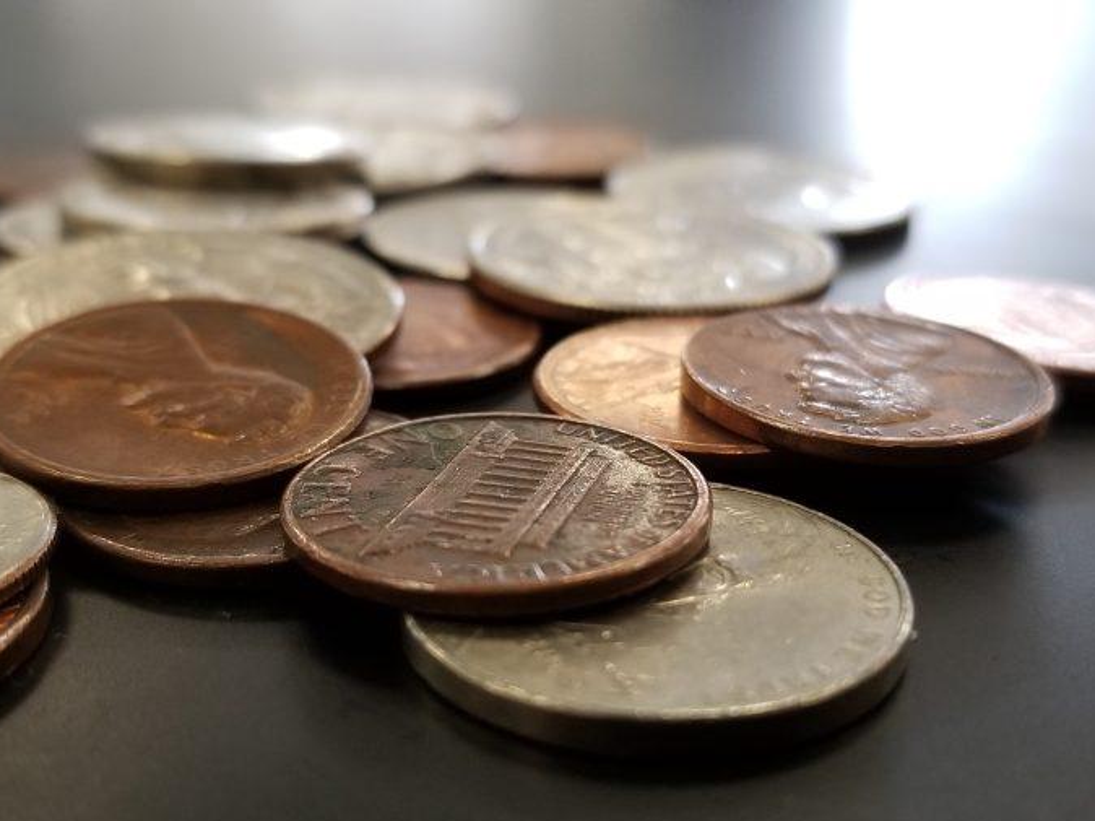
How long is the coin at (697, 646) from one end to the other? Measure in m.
0.020 meters
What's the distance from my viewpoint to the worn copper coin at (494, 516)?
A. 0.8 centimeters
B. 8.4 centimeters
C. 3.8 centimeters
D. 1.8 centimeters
B
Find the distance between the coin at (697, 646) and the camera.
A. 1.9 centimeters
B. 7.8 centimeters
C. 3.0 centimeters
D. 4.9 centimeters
B
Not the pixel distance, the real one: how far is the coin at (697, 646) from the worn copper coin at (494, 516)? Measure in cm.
1.2 centimeters
